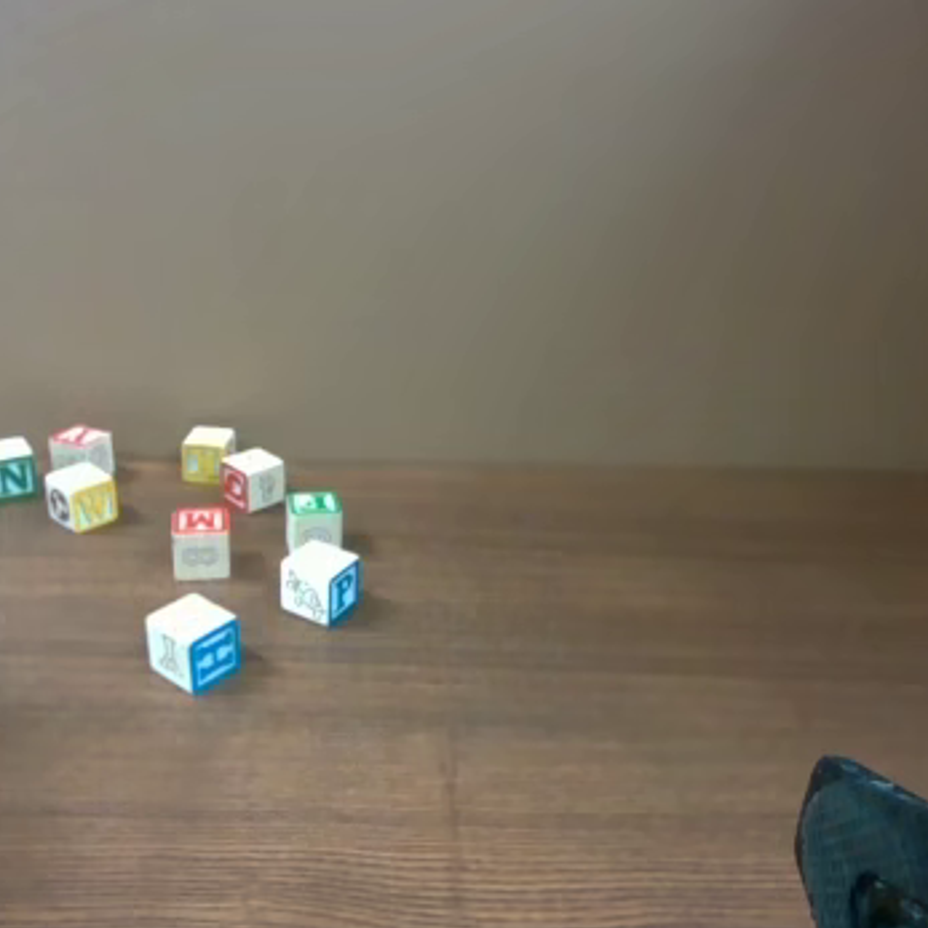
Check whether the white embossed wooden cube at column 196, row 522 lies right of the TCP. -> no
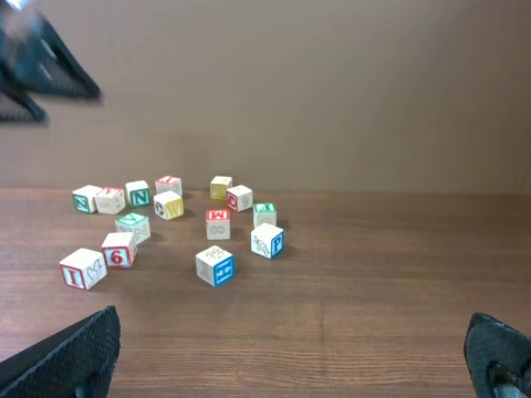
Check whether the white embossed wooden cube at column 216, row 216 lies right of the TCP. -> no
